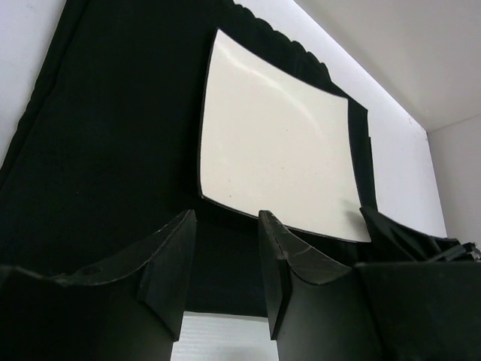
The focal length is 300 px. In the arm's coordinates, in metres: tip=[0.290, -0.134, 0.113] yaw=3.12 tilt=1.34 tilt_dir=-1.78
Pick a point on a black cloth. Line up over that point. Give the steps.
Black cloth: at (99, 169)
Going straight down, the gripper lands at: (152, 246)
Gap right in the picture ≈ -0.047 m
Gap up in the picture ≈ 0.050 m
Picture right, in the arm's axes = (cos(yaw), sin(yaw)) = (cos(3.12), sin(3.12)) = (-1.000, 0.022)
Picture up, in the arm's axes = (-sin(yaw), cos(yaw)) = (-0.022, -1.000)
Move = gap right × picture right + gap up × picture up = -0.047 × (-1.000, 0.022) + 0.050 × (-0.022, -1.000) = (0.046, -0.051) m
Goal = tip + move = (0.290, -0.134) + (0.046, -0.051) = (0.336, -0.185) m
Length of the move = √(0.046² + (-0.051)²) = 0.069 m
Lined up before the move (within 0.02 m)? 0.069 ≥ 0.02, so no
